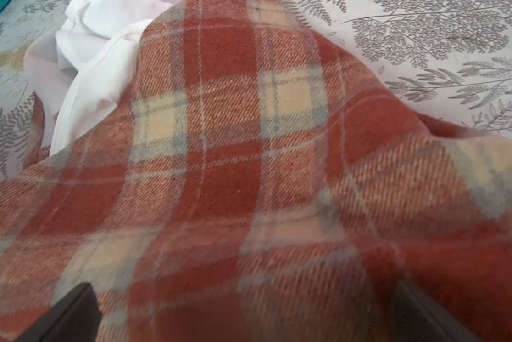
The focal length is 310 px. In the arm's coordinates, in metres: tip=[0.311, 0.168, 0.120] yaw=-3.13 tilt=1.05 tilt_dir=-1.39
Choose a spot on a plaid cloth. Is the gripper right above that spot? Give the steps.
Plaid cloth: pixel (246, 208)
Going straight down, the gripper lands at: (292, 316)
Error right in the picture ≈ -0.017 m
Error up in the picture ≈ 0.051 m
Picture right, in the arm's axes = (cos(yaw), sin(yaw)) = (cos(-3.13), sin(-3.13)) = (-1.000, -0.012)
Picture up, in the arm's axes = (-sin(yaw), cos(yaw)) = (0.012, -1.000)
Move = error right × picture right + error up × picture up = -0.017 × (-1.000, -0.012) + 0.051 × (0.012, -1.000) = (0.018, -0.051) m
Target = tip + move = (0.311, 0.168) + (0.018, -0.051) = (0.329, 0.117) m
Length of the move = √(0.018² + (-0.051)²) = 0.054 m
Lined up (within 0.02 m)? 0.054 ≥ 0.02, so no
